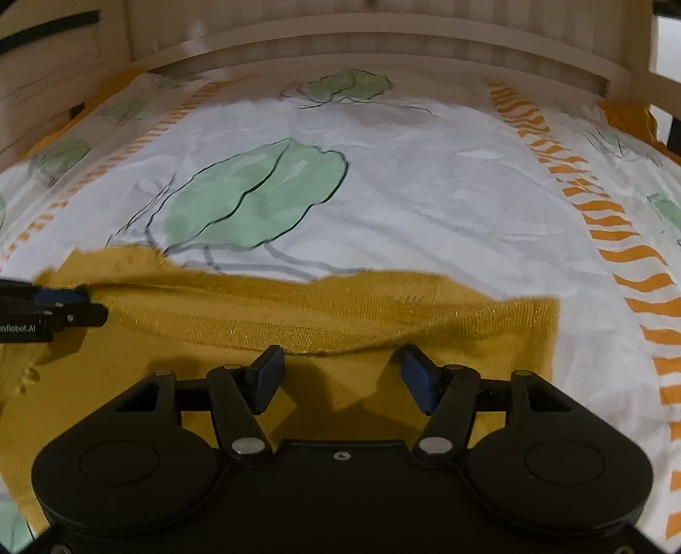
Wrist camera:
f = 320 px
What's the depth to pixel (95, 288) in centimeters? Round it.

Around 23 centimeters

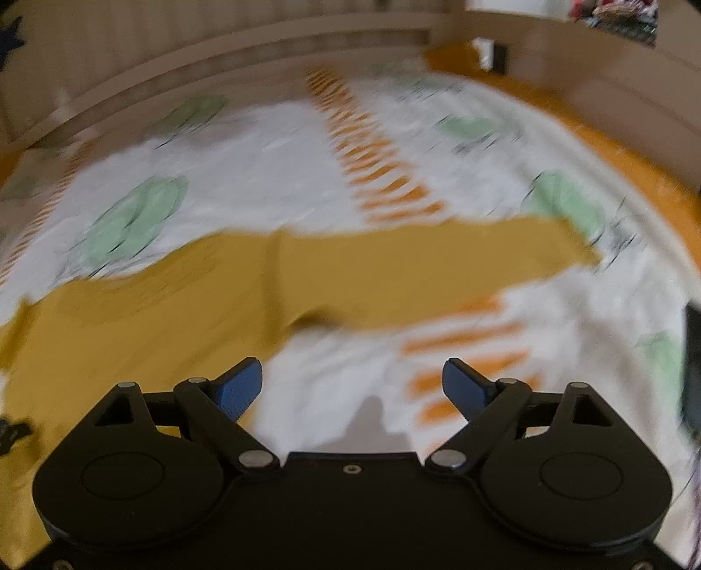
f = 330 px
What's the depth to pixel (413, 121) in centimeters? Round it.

Around 58 centimeters

